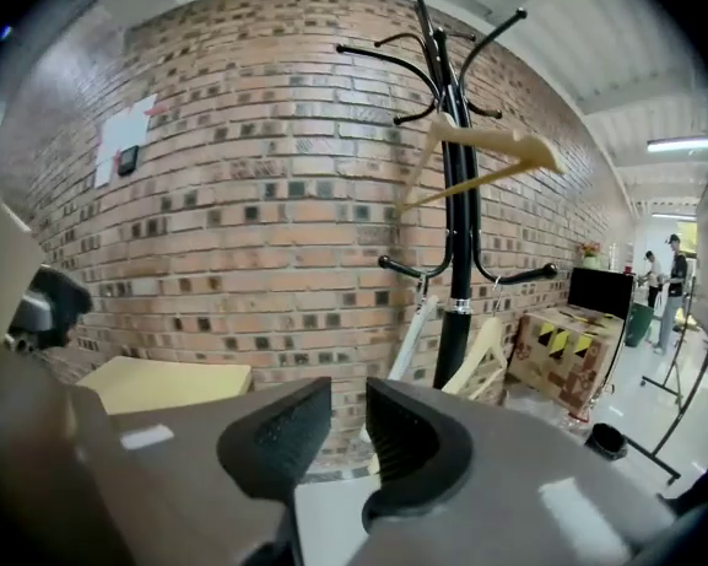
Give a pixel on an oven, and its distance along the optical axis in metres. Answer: not in this picture
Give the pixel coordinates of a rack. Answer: column 454, row 222
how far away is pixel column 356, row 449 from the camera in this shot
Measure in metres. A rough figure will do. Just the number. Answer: 0.64
